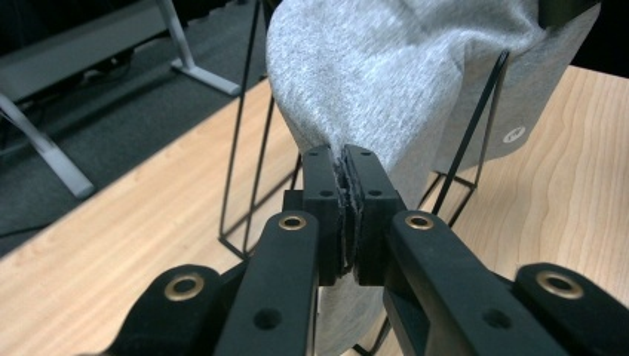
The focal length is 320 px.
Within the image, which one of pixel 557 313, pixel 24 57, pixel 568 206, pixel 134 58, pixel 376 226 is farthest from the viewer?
pixel 134 58

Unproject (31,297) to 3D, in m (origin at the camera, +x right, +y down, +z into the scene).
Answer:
(-0.227, 0.097, 0.258)

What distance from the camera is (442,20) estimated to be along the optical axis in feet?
0.525

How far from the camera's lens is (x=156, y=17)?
58.30 inches

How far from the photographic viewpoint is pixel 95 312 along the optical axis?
0.813 ft

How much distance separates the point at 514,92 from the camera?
18.7 cm

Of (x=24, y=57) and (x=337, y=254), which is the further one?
(x=24, y=57)

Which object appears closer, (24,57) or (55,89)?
(24,57)

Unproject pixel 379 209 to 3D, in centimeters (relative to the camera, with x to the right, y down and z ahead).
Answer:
(1.7, 0.8, 8.3)

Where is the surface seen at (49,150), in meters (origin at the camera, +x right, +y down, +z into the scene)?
(-1.088, -0.111, 1.315)

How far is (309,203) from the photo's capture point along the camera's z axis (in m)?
0.085

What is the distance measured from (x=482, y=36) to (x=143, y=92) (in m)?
1.795

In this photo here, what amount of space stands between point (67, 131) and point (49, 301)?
1535 mm

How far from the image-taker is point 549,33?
0.168 m

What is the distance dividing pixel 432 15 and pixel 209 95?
1569mm

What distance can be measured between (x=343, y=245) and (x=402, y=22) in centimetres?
12.2

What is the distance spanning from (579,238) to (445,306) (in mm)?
299

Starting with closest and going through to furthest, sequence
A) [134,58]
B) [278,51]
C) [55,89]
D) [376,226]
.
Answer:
[376,226]
[278,51]
[55,89]
[134,58]

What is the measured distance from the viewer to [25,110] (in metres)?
1.558

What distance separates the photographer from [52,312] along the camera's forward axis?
0.249 meters

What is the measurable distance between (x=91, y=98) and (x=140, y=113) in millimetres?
345

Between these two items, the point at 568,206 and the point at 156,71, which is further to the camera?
the point at 156,71

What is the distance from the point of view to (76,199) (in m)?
1.185
